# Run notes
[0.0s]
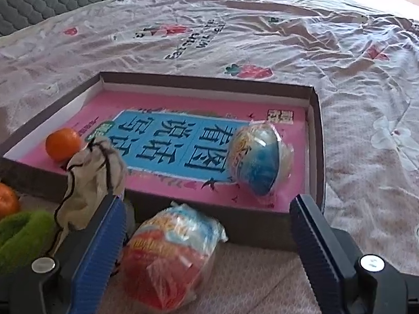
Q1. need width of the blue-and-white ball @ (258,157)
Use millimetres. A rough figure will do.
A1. 53 mm

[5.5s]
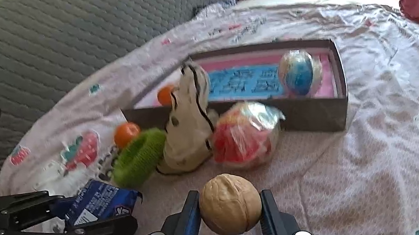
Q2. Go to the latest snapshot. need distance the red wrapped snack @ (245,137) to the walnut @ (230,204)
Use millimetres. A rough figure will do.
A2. 63 mm

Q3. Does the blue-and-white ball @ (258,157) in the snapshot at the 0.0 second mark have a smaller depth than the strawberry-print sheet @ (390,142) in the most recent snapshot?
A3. no

